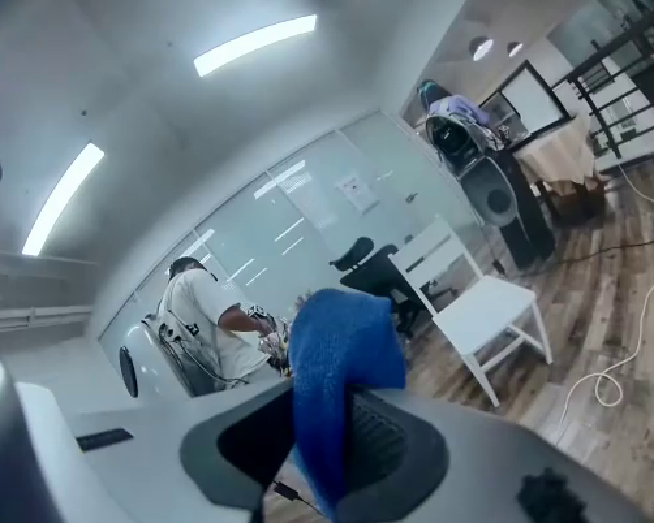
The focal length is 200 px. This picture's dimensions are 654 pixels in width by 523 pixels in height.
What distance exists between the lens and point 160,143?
181.4 centimetres

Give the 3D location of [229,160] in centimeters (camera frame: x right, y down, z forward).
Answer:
(-118.4, -127.4, 216.8)

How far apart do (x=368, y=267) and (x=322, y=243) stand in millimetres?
914

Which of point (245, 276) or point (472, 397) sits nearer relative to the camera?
point (472, 397)

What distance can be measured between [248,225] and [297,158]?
1053 millimetres

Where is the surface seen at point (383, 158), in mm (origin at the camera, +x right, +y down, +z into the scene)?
(765, -1412, 2489)

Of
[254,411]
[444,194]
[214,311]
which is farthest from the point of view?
[444,194]

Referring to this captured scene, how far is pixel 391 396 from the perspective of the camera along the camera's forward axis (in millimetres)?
72

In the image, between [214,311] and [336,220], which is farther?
[336,220]

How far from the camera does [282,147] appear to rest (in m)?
2.290

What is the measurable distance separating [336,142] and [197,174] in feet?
5.965

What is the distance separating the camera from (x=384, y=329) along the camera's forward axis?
10.1 cm

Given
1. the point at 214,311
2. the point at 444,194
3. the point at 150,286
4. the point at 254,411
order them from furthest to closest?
1. the point at 444,194
2. the point at 150,286
3. the point at 214,311
4. the point at 254,411

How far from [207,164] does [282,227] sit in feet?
4.225

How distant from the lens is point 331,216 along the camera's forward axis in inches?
88.61

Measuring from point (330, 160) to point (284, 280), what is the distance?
5.231 feet

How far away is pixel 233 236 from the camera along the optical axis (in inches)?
81.43

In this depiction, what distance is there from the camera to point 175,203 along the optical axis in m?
1.992

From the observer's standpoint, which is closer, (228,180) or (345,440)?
(345,440)

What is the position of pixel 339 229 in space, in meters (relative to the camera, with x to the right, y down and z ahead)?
(0.142, -0.366, 2.237)

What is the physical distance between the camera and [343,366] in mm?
86

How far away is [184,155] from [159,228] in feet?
3.270

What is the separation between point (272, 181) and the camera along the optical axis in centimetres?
222.7
